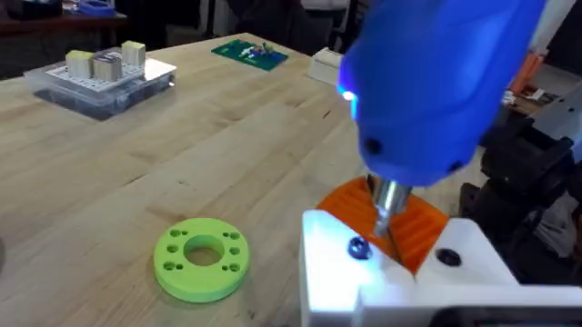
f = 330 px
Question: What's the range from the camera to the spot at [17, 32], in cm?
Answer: Measured from the camera, the spot at [17, 32] is 114.9 centimeters away.

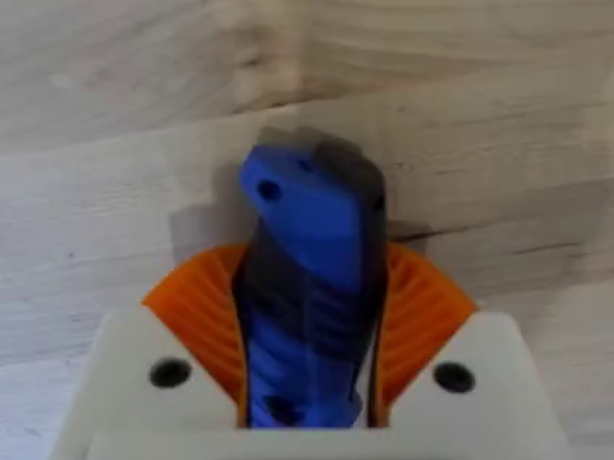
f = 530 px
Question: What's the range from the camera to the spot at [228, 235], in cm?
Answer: Measured from the camera, the spot at [228, 235] is 19.9 centimeters away.

